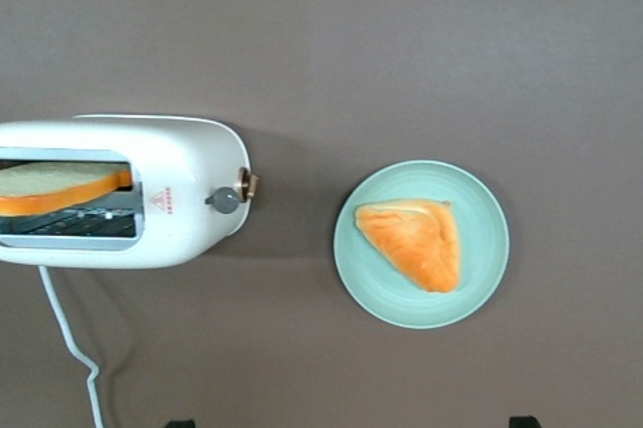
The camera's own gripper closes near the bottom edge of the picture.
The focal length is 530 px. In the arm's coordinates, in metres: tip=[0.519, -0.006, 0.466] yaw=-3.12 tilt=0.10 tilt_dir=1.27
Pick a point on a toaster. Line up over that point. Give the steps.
Toaster: at (188, 195)
Going straight down, the gripper lands at: (396, 187)
Offset right in the image ≈ -0.177 m
Offset up in the image ≈ 0.020 m
Image right, in the arm's axes = (cos(yaw), sin(yaw)) = (cos(-3.12), sin(-3.12)) = (-1.000, -0.022)
Image up, in the arm's axes = (-sin(yaw), cos(yaw)) = (0.022, -1.000)
Move = offset right × image right + offset up × image up = -0.177 × (-1.000, -0.022) + 0.020 × (0.022, -1.000) = (0.177, -0.016) m
Goal = tip + move = (0.519, -0.006) + (0.177, -0.016) = (0.696, -0.022) m
Length of the move = √(0.177² + (-0.016)²) = 0.178 m
Lined up before moving (within 0.02 m)? 0.178 ≥ 0.02, so no
